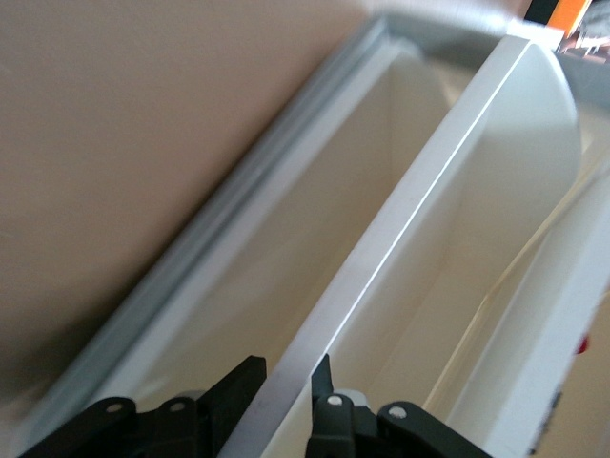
Compared with the drawer seen at (400, 239), is the spot at (401, 387) closer to the camera? (Y/N)
N.

What distance is the spot at (55, 187) from the camera at? Use a full sentence.
The distance between the camera and the spot at (55, 187) comes out to 116 millimetres.

What distance separates the spot at (448, 328) from the camera? Use a full sentence.
From where the picture was taken, the spot at (448, 328) is about 378 millimetres away.

Hey, which is nearer the camera, the spot at (57, 298) or the spot at (314, 55)? Use a full sentence.
Depth-wise, of the spot at (57, 298) and the spot at (314, 55), the nearer is the spot at (57, 298).

Estimate depth: the spot at (123, 244). Use a full sentence.
Along the camera's viewing axis, the spot at (123, 244) is 150 millimetres out.

